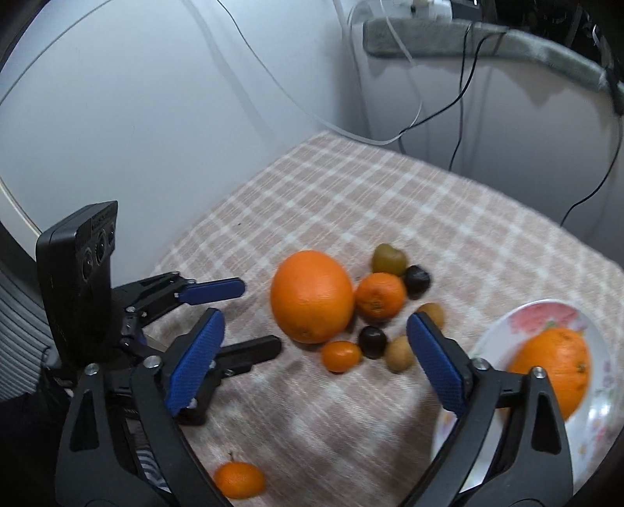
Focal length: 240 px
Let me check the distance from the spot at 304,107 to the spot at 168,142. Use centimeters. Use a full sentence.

As the crow flies, the spot at 304,107 to the spot at 168,142 is 24.1 cm.

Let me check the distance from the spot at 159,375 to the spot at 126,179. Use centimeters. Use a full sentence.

As the crow flies, the spot at 159,375 to the spot at 126,179 is 30.5 cm.

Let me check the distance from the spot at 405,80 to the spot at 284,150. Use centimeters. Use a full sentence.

As the crow flies, the spot at 405,80 to the spot at 284,150 is 26.6 cm.

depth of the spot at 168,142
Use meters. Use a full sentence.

The spot at 168,142 sits 0.264 m from the camera.

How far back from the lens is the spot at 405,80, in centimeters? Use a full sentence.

The depth of the spot at 405,80 is 34.3 cm.

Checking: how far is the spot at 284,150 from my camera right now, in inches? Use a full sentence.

The spot at 284,150 sits 15.7 in from the camera.

